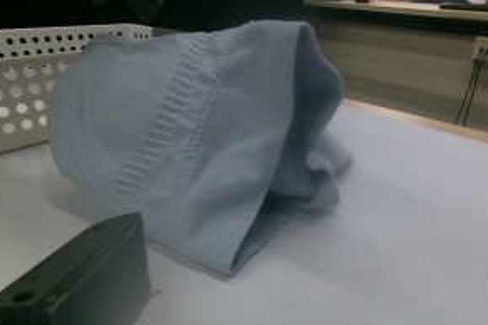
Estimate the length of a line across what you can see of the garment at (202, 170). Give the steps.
Real size ≈ 14.8 cm
Edge pixels: (189, 34), (212, 271)
Size in the image = √((212 − 189)² + (271 − 34)²) = 238 px
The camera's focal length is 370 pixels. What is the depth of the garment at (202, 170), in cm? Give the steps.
Distance = focal length × real size ÷ size in the image = 370 × 14.8 ÷ 238 = 23.0 cm
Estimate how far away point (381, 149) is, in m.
0.378
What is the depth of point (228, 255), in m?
0.214
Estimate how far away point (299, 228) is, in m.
0.258
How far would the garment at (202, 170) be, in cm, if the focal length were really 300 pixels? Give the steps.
Distance = focal length × real size ÷ size in the image = 300 × 14.8 ÷ 238 = 18.7 cm
